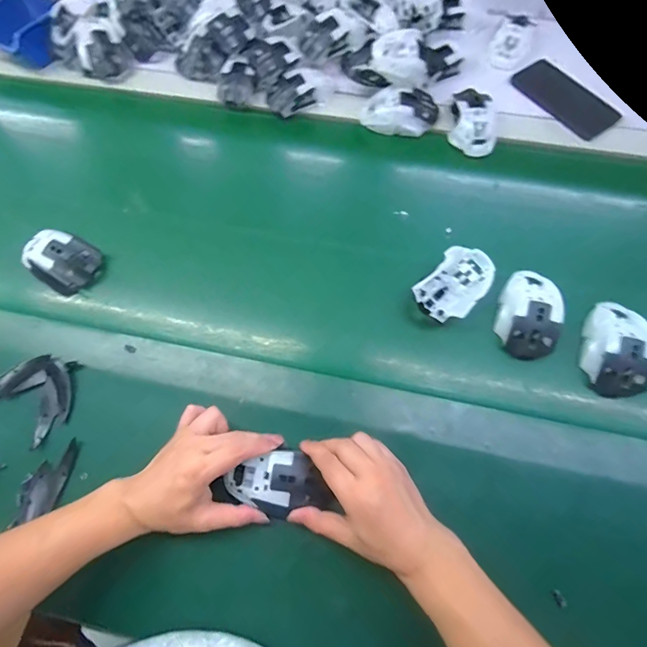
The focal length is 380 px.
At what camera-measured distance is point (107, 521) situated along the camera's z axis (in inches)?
14.31

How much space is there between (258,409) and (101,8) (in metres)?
0.733

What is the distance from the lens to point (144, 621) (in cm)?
39.3

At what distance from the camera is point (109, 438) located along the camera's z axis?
44.7 cm

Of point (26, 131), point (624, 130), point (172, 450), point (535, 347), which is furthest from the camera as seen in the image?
point (26, 131)

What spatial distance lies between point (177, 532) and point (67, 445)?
6.92 inches

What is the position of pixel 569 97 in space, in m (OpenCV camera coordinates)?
(0.382, -0.351, 0.596)

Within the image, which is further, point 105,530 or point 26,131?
point 26,131

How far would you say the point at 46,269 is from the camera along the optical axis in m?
0.492

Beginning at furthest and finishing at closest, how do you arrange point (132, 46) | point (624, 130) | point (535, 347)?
point (132, 46) → point (624, 130) → point (535, 347)

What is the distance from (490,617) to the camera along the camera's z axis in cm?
31.4

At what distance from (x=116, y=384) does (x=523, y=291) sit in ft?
1.656

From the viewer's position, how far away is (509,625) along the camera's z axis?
30.9cm

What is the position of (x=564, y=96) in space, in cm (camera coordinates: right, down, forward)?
(37.5, -35.4, 59.9)

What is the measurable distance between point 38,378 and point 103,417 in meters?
0.096

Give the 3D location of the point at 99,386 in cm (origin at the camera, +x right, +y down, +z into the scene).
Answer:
(-27.1, 7.6, 46.3)

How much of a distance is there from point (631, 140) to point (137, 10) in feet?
2.543

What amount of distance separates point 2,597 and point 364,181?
0.760 metres

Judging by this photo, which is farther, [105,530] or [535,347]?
[535,347]

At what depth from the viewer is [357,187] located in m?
0.775

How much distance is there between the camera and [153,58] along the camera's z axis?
2.140 ft

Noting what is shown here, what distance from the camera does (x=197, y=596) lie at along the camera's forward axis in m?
0.399
